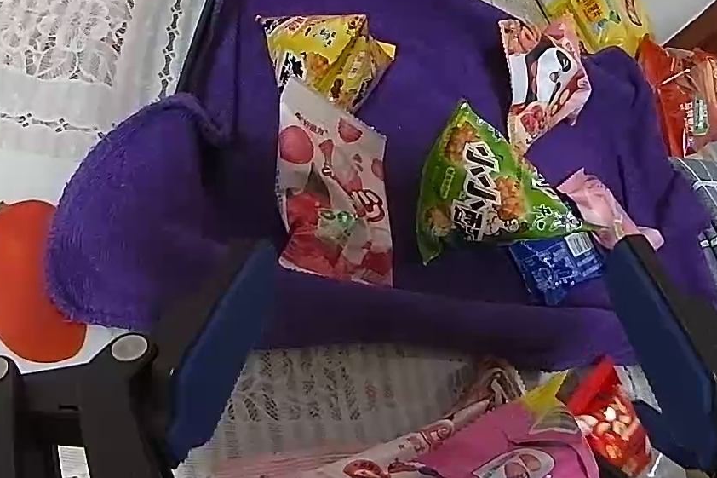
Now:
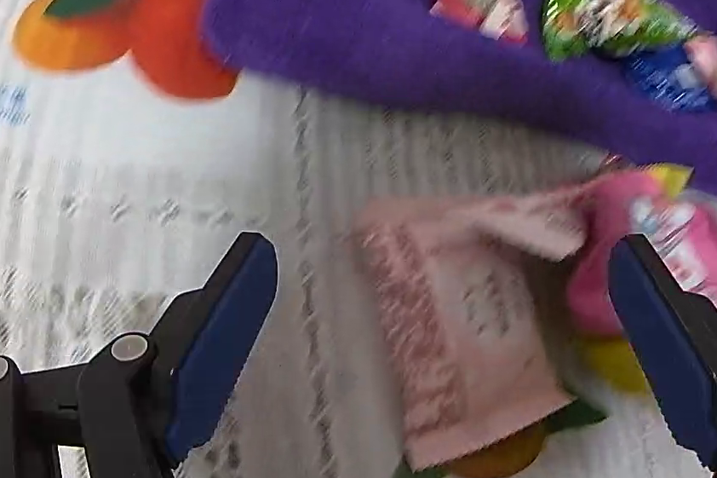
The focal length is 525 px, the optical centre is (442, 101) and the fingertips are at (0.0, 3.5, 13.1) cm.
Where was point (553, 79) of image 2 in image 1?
[419, 312]
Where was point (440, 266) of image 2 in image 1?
out of view
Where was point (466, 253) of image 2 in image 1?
out of view
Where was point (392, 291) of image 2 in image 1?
out of view
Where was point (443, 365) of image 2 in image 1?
out of view
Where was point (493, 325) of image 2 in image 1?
out of view
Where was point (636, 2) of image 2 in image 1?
[520, 192]
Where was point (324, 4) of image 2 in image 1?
[162, 265]
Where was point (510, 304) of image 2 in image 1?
out of view
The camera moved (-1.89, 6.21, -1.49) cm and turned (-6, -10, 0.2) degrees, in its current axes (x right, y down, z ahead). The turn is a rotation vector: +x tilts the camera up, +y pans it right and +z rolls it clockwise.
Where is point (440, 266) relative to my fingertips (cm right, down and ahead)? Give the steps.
Same point in image 1: out of view, so can't triangulate
Estimated depth ≈ 14.5 cm
Right of the camera = (x - centre x) × depth / focal length = (440 - 442) × 14.5 / 525 = -0.1 cm
Down from the camera = (y - centre y) × depth / focal length = (266 - 101) × 14.5 / 525 = 4.6 cm
Offset = (right, down, depth) - fingertips = (-0.1, 4.6, 14.5) - (0.0, 3.5, 13.1) = (-0.1, 1.1, 1.4) cm
Between the fingers? maybe
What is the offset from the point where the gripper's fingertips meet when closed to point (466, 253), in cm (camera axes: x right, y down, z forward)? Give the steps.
Same point in image 1: out of view, so can't triangulate
Estimated depth ≈ 15.0 cm
Right of the camera ≈ 0.7 cm
Down from the camera ≈ 4.5 cm
Offset = (right, down, depth) - fingertips = (0.7, 4.5, 15.0) - (0.0, 3.5, 13.1) = (0.7, 1.0, 1.9) cm
Between the fingers? no
